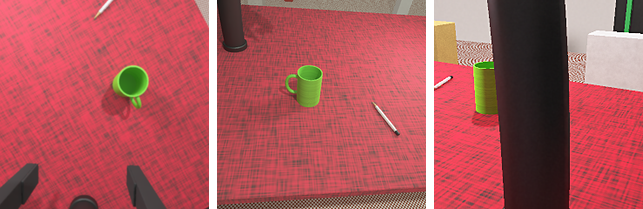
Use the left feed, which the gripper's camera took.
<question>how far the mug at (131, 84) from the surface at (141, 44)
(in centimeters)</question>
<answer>12.1 centimeters</answer>
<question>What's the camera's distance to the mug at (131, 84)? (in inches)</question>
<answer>18.2 inches</answer>
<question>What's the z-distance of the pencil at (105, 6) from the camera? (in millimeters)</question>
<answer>441 millimeters</answer>
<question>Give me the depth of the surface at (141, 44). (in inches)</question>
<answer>18.2 inches</answer>
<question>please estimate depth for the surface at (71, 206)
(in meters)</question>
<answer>0.456 meters</answer>
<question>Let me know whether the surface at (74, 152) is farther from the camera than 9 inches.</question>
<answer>Yes</answer>
